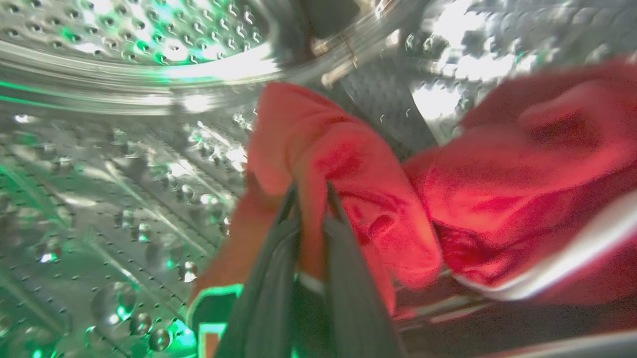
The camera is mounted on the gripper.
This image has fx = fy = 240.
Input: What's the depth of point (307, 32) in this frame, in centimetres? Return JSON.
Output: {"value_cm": 26.5}
